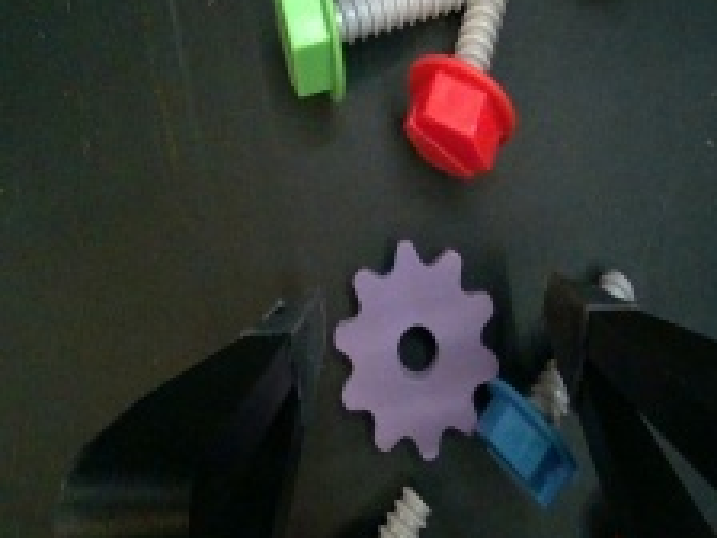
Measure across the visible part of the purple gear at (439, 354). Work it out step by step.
Actual size ≈ 5.1 cm
Endpoints: (336, 333), (496, 367)
Apparent size = √((496 − 336)² + (367 − 333)²) = 164 px
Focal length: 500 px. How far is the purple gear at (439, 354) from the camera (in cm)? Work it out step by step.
Distance from the camera = focal length × actual size ÷ apparent size = 500 × 5.1 ÷ 164 = 15.5 cm
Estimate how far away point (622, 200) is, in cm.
16.8
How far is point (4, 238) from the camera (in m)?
0.159
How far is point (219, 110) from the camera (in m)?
0.162
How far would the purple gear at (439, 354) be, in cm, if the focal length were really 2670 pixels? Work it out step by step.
Distance from the camera = focal length × actual size ÷ apparent size = 2670 × 5.1 ÷ 164 = 83.0 cm
